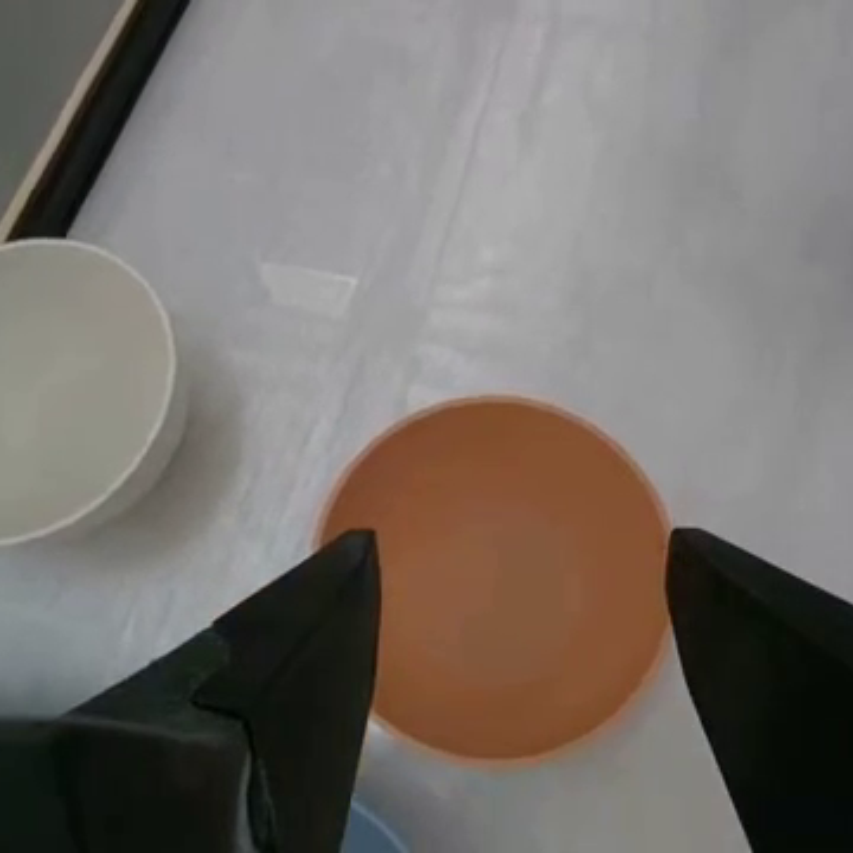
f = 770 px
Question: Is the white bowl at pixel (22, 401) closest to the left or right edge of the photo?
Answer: left

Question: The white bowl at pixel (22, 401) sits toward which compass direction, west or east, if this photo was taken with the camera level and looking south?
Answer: east

